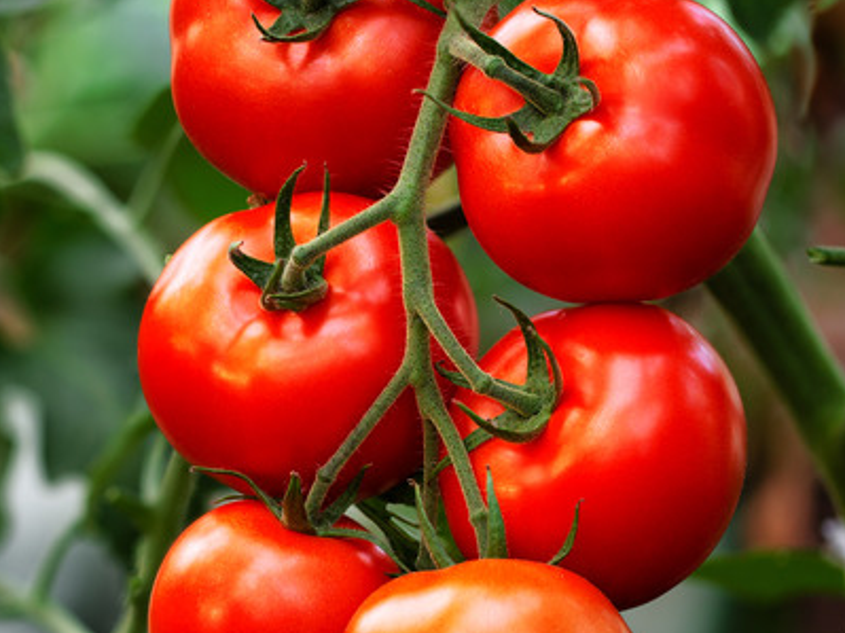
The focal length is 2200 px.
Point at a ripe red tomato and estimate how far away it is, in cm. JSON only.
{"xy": [621, 151], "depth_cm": 44.6}
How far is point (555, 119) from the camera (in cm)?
44.8
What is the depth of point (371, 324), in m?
0.461
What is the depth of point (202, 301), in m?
0.469
